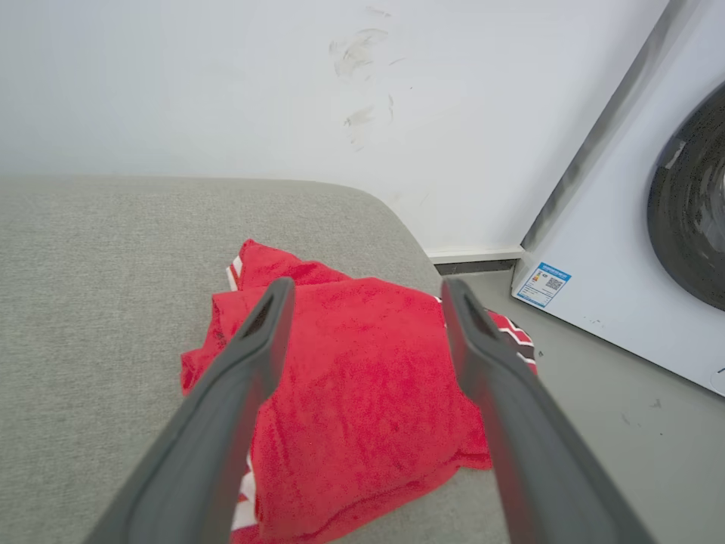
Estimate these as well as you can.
Query: Depth reading at the small blue-and-white label at <544, 283>?
Result: roughly 82.5 cm
Query: Can you tell how far the washing machine at <637, 333> is from the camera?
Result: roughly 78.4 cm
Query: Is the surface at <414, 332> or the surface at <208, 70> the nearer one?
Result: the surface at <414, 332>
Query: If I'm looking through this camera, how far away is the surface at <4, 328>?
Result: roughly 20.4 cm
Query: Please report the distance between the lens and the surface at <255, 234>.
Result: roughly 32.9 cm
Query: At what distance from the camera does the surface at <437, 93> appear?
Result: roughly 59.2 cm
Query: How far off is the surface at <630, 149> from whoever took this picture?
Result: roughly 61.9 cm
